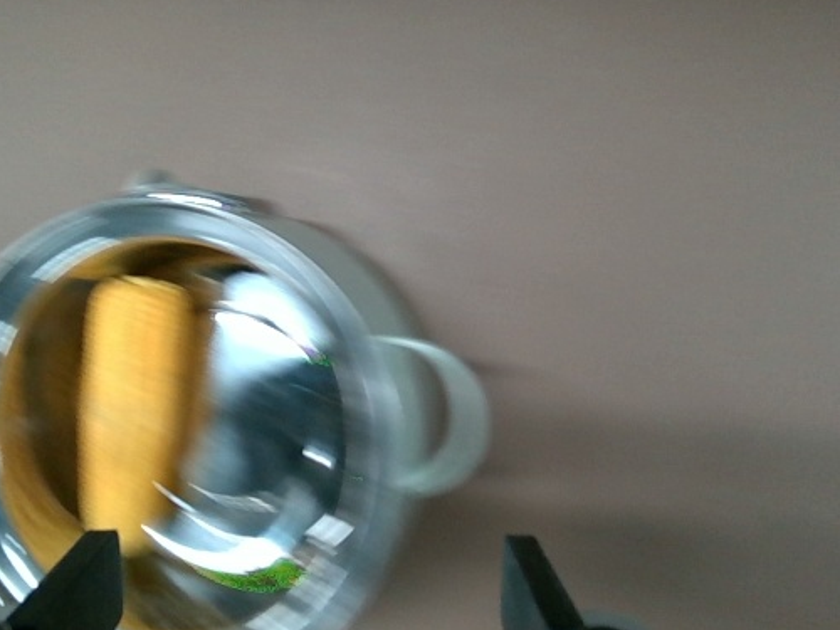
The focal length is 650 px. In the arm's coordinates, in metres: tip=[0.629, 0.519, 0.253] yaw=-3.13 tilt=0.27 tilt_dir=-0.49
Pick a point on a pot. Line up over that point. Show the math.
Pot: at (373, 395)
Where the gripper would land: (401, 451)
Error right in the image ≈ -0.012 m
Error up in the image ≈ 0.024 m
Image right, in the arm's axes = (cos(yaw), sin(yaw)) = (cos(-3.13), sin(-3.13)) = (-1.000, -0.012)
Image up, in the arm's axes = (-sin(yaw), cos(yaw)) = (0.012, -1.000)
Move = error right × image right + error up × image up = -0.012 × (-1.000, -0.012) + 0.024 × (0.012, -1.000) = (0.012, -0.024) m
Target = tip + move = (0.629, 0.519) + (0.012, -0.024) = (0.641, 0.495) m
Distance to move = √(0.012² + (-0.024)²) = 0.027 m
Lined up already (within 0.02 m)? 0.027 ≥ 0.02, so no
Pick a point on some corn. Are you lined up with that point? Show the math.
Corn: at (131, 395)
Where the gripper would land: (401, 451)
Error right in the image ≈ -0.156 m
Error up in the image ≈ 0.018 m
Image right, in the arm's axes = (cos(yaw), sin(yaw)) = (cos(-3.13), sin(-3.13)) = (-1.000, -0.012)
Image up, in the arm's axes = (-sin(yaw), cos(yaw)) = (0.012, -1.000)
Move = error right × image right + error up × image up = -0.156 × (-1.000, -0.012) + 0.018 × (0.012, -1.000) = (0.156, -0.016) m
Target = tip + move = (0.629, 0.519) + (0.156, -0.016) = (0.785, 0.503) m
Distance to move = √(0.156² + (-0.016)²) = 0.157 m
Lined up (within 0.02 m)? 0.157 ≥ 0.02, so no
